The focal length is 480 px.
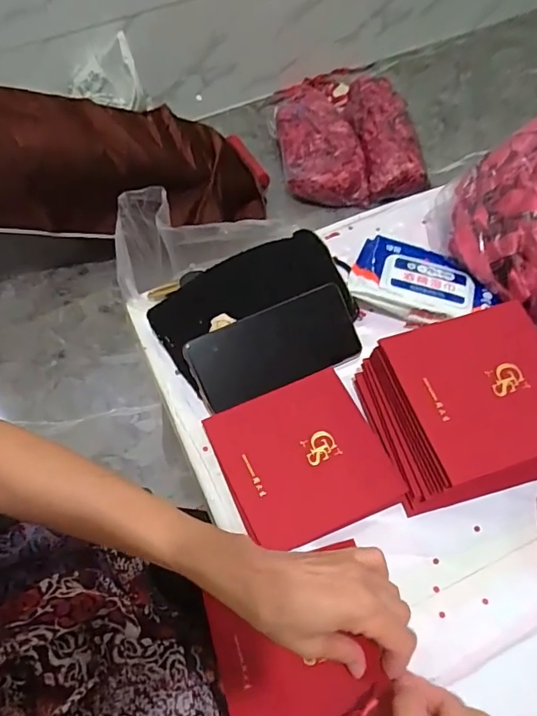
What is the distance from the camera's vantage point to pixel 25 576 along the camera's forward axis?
1.284 ft

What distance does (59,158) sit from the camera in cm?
126.1

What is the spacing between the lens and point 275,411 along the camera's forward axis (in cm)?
44.1

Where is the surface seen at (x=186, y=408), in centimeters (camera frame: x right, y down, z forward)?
(-8.1, 5.3, 46.2)

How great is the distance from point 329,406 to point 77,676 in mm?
321

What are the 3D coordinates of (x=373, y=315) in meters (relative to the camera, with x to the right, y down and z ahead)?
(0.112, -0.039, 0.529)

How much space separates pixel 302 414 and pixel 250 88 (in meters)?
1.755

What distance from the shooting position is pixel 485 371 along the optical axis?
0.417 metres

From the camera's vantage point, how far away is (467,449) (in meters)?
0.407

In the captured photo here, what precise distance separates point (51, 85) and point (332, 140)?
34.57 inches

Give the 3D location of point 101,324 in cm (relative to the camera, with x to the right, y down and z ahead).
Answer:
(-50.6, -8.5, 146.5)

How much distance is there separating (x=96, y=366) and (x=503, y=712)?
1.289m

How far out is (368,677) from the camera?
0.320m

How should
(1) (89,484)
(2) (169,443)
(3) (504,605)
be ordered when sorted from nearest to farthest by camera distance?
(1) (89,484)
(3) (504,605)
(2) (169,443)

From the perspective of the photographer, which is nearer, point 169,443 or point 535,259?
point 535,259

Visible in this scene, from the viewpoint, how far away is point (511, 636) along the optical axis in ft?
1.185

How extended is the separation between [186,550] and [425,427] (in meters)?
0.238

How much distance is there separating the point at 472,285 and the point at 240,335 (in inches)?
9.85

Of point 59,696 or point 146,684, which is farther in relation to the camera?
point 146,684

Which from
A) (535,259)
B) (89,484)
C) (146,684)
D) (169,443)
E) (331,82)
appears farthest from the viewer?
(331,82)

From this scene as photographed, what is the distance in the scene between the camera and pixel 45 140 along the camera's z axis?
1.278m

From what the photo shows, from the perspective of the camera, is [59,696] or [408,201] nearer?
[59,696]

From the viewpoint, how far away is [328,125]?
1693 millimetres
